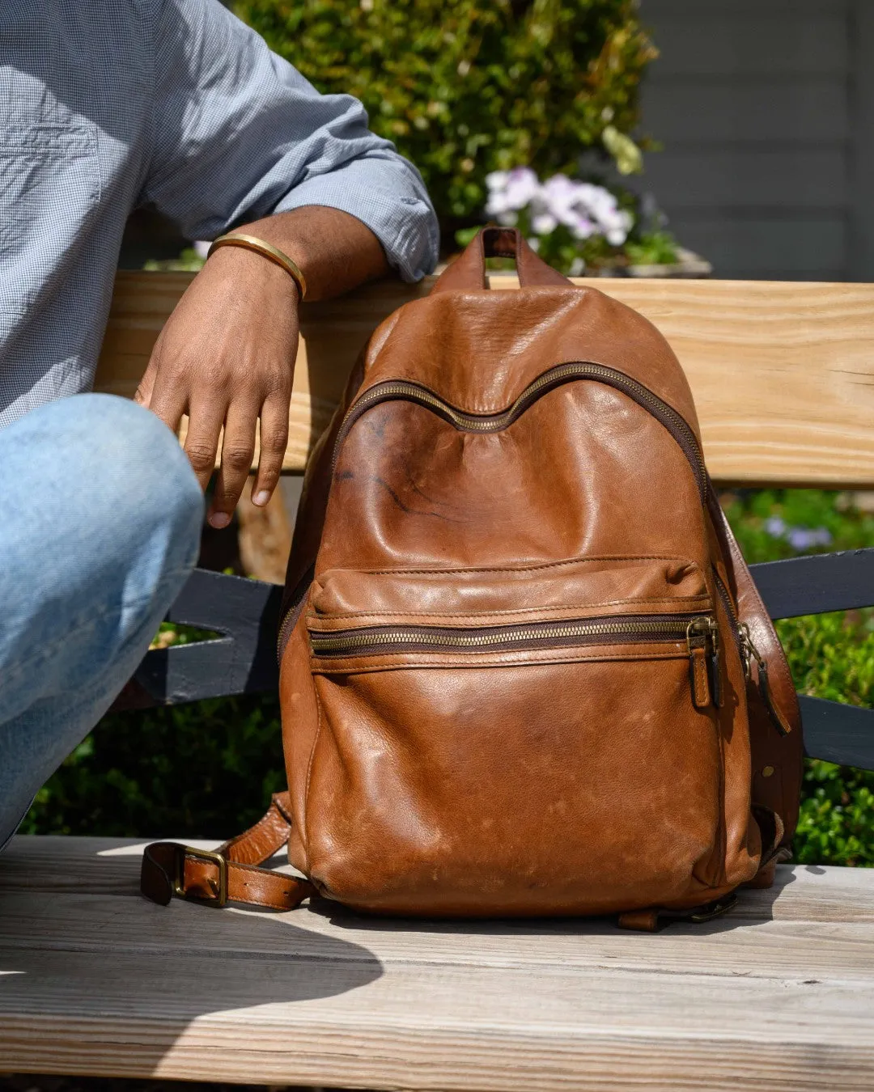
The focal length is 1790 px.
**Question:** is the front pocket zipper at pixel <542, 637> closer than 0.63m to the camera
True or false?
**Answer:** False

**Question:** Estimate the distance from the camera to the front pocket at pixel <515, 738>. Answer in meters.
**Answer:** Its depth is about 1.048m.

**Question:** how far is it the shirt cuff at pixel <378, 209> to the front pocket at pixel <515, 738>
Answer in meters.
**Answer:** ~0.421m

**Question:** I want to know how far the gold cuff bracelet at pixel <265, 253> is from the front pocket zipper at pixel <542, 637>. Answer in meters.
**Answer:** Roughly 0.331m in a straight line.

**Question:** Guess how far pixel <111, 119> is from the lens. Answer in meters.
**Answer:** 1.205m or so.

